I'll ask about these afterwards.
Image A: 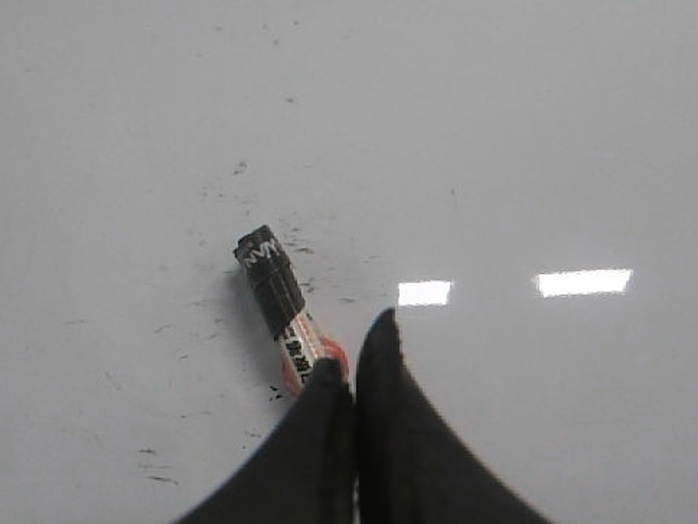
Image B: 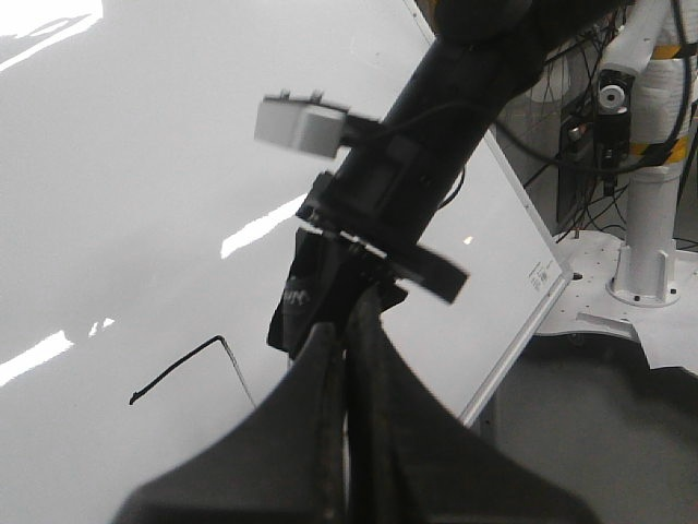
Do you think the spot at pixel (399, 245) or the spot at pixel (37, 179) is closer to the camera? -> The spot at pixel (399, 245).
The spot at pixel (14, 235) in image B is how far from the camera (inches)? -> 14.4 inches.
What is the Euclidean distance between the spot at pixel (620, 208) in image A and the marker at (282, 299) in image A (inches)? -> 6.5 inches.
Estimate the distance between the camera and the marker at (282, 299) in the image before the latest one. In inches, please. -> 12.0 inches.
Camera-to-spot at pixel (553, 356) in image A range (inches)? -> 12.8 inches.
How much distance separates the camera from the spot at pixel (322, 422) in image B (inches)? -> 2.8 inches.
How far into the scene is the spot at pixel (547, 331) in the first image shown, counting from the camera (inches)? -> 12.9 inches.
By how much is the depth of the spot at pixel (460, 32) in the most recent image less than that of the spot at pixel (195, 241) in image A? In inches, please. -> 1.9 inches.
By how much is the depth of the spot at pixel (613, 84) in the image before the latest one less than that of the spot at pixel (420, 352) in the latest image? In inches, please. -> 8.8 inches.
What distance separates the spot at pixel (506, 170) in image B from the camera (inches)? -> 30.1 inches.
